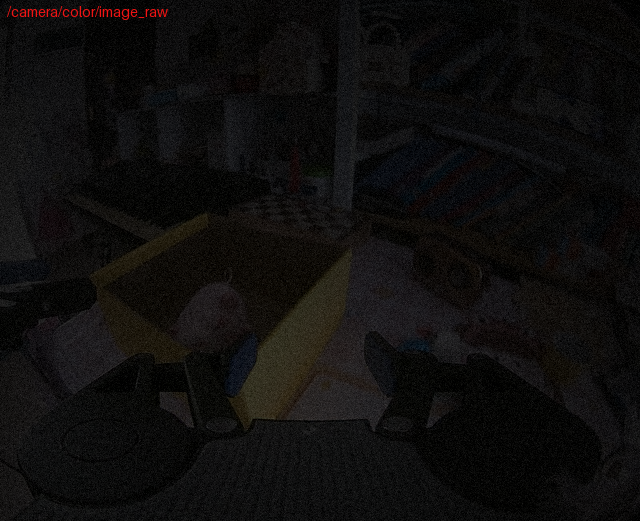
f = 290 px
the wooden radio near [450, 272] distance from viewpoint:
432mm
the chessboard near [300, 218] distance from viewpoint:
603mm
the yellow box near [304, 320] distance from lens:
276mm
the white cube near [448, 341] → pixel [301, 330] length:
185mm
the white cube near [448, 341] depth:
326mm
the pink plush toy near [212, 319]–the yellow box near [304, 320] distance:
112mm
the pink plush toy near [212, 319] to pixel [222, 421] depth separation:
261mm
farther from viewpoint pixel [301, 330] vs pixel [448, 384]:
pixel [301, 330]
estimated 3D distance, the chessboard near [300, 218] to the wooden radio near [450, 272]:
313mm
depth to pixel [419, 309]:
441mm
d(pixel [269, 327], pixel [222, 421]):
346mm
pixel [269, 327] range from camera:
397mm
